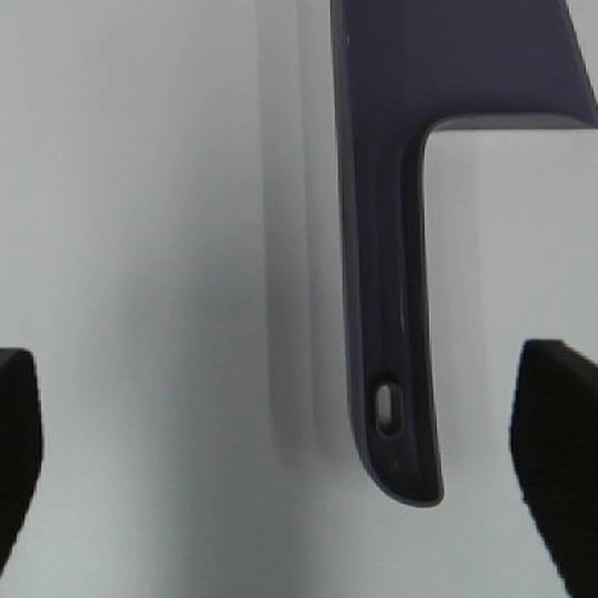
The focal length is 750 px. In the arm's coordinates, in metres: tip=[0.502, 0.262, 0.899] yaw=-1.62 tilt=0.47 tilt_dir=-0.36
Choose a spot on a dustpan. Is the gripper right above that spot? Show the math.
Dustpan: pixel (443, 6)
Spot straight below the gripper: (193, 316)
Gap right in the image ≈ 0.108 m
Gap up in the image ≈ 0.137 m
Image right, in the arm's axes = (cos(yaw), sin(yaw)) = (cos(-1.62), sin(-1.62)) = (-0.049, -0.999)
Image up, in the arm's axes = (-sin(yaw), cos(yaw)) = (0.999, -0.049)
Move = gap right × image right + gap up × image up = 0.108 × (-0.049, -0.999) + 0.137 × (0.999, -0.049) = (0.132, -0.115) m
Target = tip + move = (0.502, 0.262) + (0.132, -0.115) = (0.634, 0.147) m
Length of the move = √(0.132² + (-0.115)²) = 0.175 m
Lined up (within 0.02 m)? 0.175 ≥ 0.02, so no
